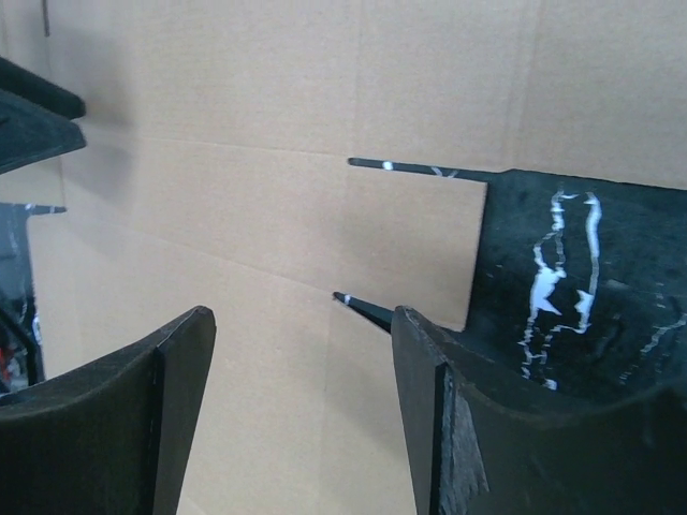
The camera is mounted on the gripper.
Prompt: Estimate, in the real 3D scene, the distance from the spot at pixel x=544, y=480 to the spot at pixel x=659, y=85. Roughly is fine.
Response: 5 inches

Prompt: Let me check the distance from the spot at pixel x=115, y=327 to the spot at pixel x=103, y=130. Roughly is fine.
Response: 6 inches

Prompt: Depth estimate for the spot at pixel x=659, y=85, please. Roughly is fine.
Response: 5 inches

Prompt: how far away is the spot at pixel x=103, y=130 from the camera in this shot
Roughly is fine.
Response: 11 inches

